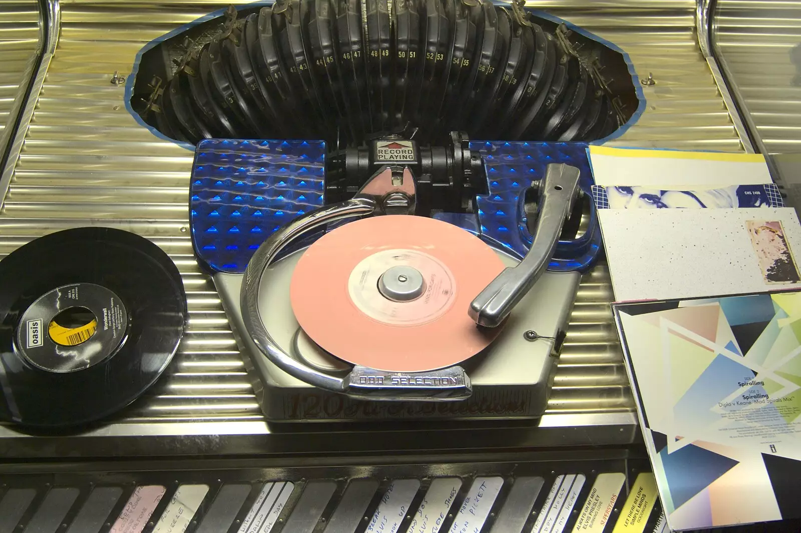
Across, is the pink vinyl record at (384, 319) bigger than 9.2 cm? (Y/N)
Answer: Y
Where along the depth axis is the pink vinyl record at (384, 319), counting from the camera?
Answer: 71.3 cm
